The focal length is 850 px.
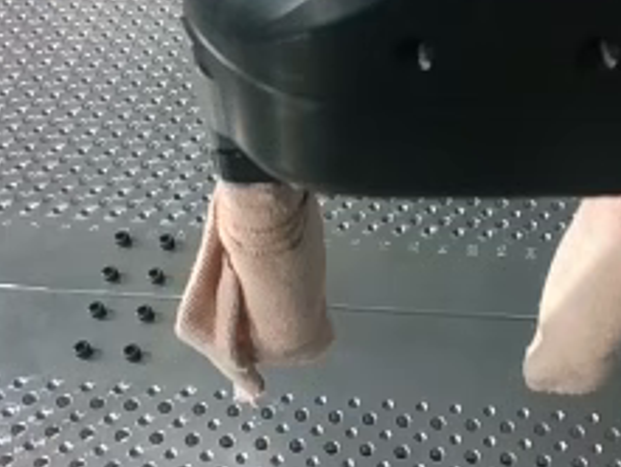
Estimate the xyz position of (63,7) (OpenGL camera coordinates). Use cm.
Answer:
(-21.4, 19.7, -78.4)

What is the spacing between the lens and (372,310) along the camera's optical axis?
54.4 centimetres

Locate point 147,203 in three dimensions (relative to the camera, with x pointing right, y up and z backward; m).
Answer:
(-0.114, 0.020, -0.619)

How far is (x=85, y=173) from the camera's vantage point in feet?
2.114

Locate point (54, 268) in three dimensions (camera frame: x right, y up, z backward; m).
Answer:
(-0.168, -0.024, -0.583)

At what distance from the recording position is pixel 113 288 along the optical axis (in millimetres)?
569

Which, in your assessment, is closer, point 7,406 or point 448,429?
point 448,429

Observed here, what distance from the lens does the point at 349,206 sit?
1.988 ft

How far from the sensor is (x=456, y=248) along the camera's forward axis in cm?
57.4

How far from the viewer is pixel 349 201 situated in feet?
2.000

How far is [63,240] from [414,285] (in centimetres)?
24.1

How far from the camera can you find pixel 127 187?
2.072 ft

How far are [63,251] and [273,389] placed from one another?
0.184 m

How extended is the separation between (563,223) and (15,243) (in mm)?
375

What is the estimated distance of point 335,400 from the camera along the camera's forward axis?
1.645ft

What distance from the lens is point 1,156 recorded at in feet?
2.165

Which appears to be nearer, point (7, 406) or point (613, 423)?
point (613, 423)

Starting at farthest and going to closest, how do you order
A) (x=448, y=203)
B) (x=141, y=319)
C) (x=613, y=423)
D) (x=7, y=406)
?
(x=448, y=203) → (x=141, y=319) → (x=7, y=406) → (x=613, y=423)

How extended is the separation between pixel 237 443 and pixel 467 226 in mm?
219

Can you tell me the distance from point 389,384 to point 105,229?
231mm

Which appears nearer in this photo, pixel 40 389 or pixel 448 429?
pixel 448 429

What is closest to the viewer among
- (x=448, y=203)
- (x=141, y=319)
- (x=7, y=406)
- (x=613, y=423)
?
(x=613, y=423)
